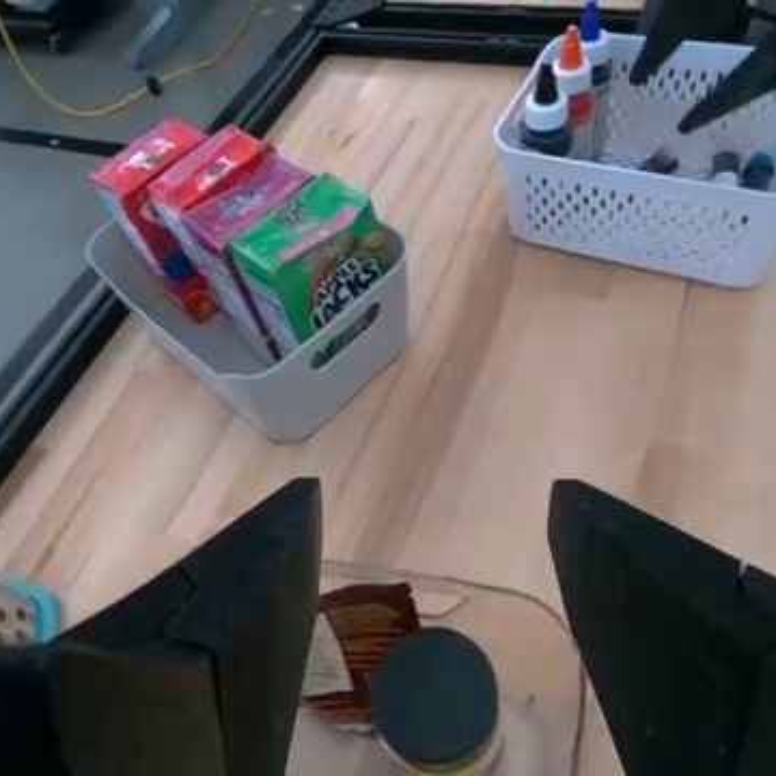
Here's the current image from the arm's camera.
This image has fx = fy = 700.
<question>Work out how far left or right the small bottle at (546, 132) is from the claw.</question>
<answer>Looks like 0.100 metres to the right.</answer>
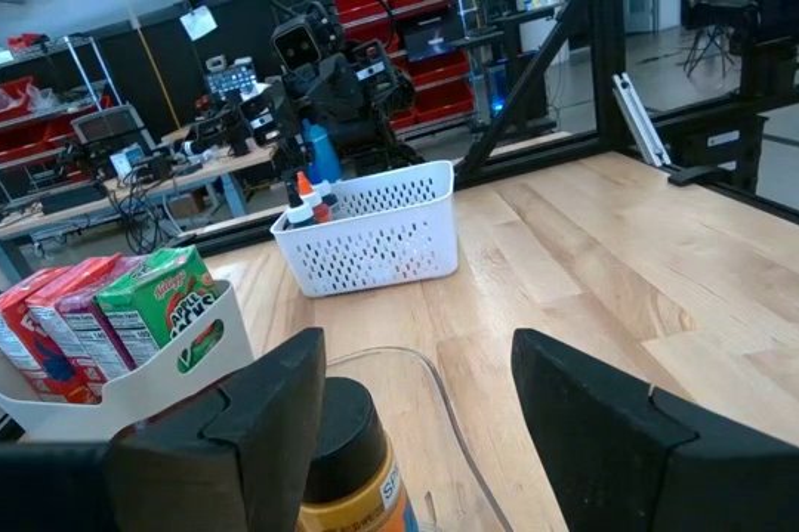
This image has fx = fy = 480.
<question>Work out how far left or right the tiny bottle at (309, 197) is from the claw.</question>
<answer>Looks like 0.088 metres to the left.</answer>
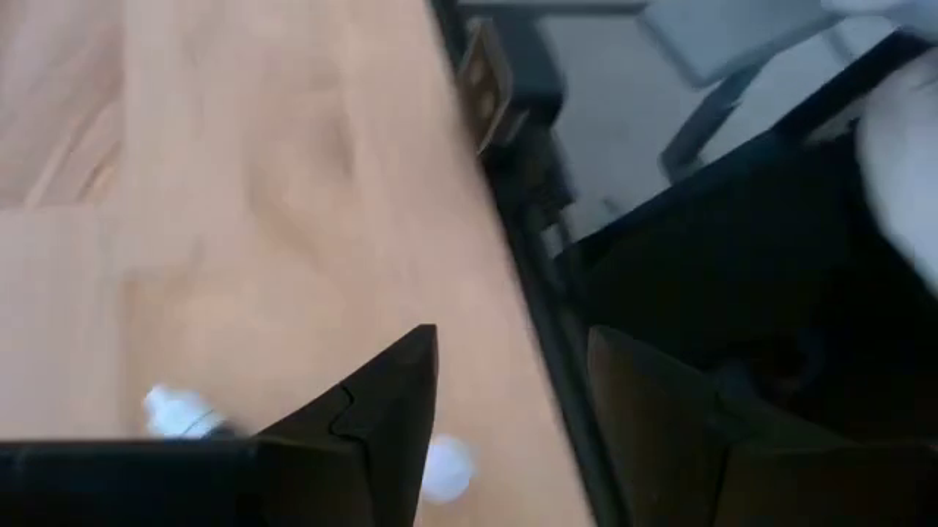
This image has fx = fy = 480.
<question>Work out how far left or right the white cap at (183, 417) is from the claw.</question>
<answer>Looks like 0.103 metres to the left.</answer>
